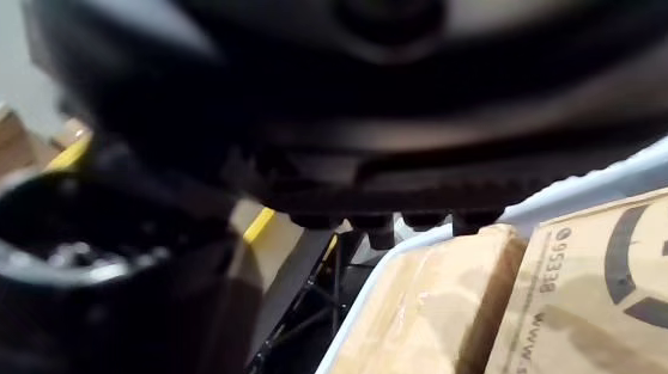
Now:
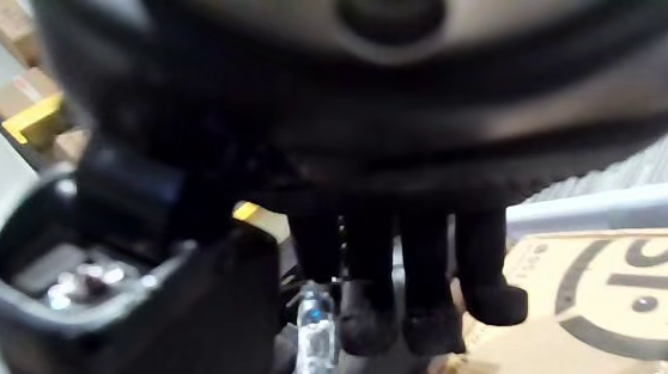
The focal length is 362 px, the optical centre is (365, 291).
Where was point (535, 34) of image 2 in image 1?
on the gripper
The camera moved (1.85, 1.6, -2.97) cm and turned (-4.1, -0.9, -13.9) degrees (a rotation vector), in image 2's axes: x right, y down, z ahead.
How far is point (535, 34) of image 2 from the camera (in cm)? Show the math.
Same point in image 1: it moves with the camera, so can't triangulate
Estimated depth ≈ 4.3 cm
